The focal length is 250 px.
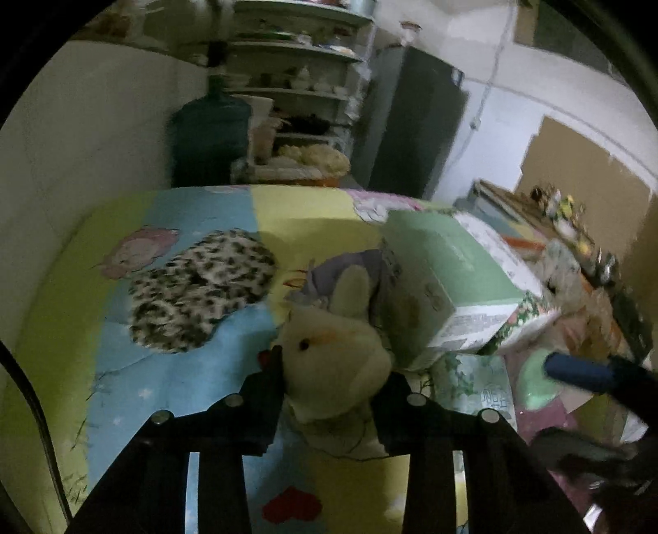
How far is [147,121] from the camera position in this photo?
374 millimetres

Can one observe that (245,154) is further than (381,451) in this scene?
Yes

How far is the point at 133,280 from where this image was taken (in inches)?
6.29

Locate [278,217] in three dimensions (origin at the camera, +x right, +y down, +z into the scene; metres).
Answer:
(-0.050, -0.071, 0.252)

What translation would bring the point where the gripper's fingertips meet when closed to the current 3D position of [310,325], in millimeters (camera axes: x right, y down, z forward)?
(-6, -19, -30)

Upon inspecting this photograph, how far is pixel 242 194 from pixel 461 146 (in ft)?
7.07

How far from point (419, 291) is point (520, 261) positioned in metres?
0.12

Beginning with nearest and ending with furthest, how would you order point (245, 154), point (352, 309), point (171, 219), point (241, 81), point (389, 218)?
point (352, 309)
point (389, 218)
point (171, 219)
point (245, 154)
point (241, 81)

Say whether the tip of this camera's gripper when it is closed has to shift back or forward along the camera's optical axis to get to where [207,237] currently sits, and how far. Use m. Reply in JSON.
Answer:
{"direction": "forward", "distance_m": 0.032}

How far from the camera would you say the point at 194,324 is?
12.7 cm

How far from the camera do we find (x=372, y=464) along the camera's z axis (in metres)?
0.10

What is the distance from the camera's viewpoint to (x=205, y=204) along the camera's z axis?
0.827ft

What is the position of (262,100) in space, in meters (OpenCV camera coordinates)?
(-0.288, -0.834, 0.877)

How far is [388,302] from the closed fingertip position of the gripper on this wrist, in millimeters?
61

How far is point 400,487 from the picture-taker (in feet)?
0.31

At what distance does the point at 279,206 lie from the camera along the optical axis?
10.62 inches

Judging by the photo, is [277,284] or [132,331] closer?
[132,331]

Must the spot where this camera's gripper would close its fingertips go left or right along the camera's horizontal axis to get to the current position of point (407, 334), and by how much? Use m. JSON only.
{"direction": "right", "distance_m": 0.048}

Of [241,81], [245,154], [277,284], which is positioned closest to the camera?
[277,284]

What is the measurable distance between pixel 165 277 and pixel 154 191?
0.22 meters

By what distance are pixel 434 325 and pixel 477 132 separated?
217.1cm

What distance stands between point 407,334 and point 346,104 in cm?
193.6

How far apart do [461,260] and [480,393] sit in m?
0.08

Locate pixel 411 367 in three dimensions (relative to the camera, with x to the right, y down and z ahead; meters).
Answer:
(0.052, 0.050, 0.143)

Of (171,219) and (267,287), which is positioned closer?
(267,287)

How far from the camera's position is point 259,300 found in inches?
6.41

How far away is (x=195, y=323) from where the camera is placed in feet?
0.42
